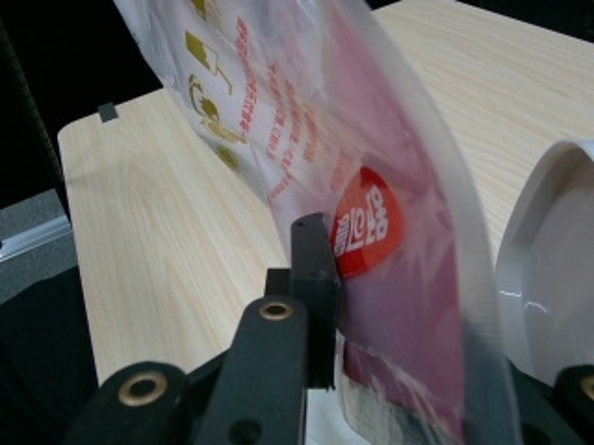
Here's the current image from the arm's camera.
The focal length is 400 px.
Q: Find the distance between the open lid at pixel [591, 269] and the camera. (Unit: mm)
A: 104 millimetres
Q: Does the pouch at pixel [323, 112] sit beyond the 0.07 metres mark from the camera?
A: Yes
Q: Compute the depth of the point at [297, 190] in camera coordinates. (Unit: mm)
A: 143 millimetres
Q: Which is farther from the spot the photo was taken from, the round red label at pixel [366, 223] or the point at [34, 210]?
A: The point at [34, 210]
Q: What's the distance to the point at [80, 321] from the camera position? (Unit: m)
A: 0.385 metres
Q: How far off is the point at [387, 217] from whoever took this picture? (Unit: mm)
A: 77 millimetres
